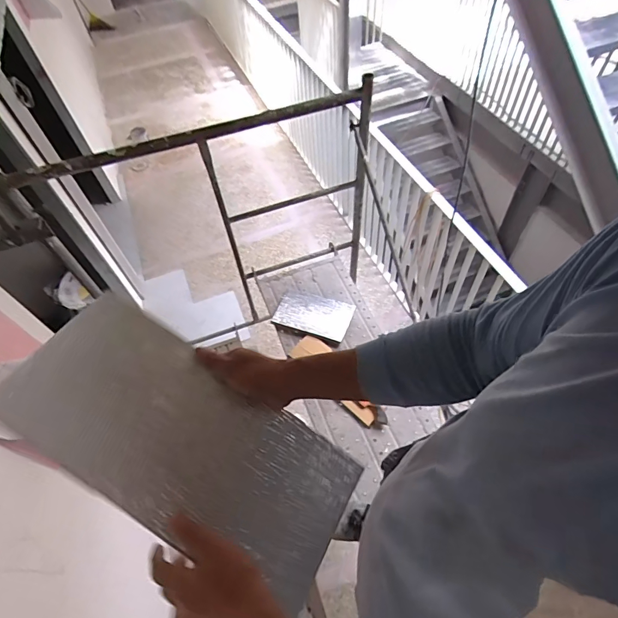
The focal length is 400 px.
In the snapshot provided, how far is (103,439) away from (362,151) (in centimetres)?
127.3

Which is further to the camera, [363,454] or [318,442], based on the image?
[363,454]

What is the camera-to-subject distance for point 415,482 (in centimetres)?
33.9

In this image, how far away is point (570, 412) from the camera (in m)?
0.21

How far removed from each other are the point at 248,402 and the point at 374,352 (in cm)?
18.6

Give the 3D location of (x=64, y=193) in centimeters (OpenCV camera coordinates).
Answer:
(-132.1, -62.1, 217.9)

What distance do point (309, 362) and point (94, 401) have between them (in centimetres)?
26.4

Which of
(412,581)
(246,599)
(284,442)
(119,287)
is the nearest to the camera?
(412,581)

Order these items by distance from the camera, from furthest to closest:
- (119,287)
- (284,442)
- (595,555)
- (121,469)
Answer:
(119,287), (284,442), (121,469), (595,555)

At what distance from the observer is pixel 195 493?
46.9 centimetres

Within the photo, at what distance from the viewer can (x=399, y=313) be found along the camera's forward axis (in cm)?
257.9

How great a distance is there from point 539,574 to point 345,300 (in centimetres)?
150.8

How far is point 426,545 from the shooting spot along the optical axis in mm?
275

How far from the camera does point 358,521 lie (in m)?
1.18

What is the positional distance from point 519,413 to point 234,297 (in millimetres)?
2656

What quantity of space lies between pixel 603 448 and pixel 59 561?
49.60 inches

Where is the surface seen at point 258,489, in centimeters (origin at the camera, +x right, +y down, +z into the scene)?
(-6.4, 22.6, 49.7)

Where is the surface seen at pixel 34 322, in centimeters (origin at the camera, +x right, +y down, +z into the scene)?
(-91.6, 4.4, 134.1)

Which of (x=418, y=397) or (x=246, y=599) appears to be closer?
(x=246, y=599)

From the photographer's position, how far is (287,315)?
1673 millimetres

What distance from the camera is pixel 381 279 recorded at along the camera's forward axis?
8.935 feet

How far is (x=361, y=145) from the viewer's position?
4.643 ft
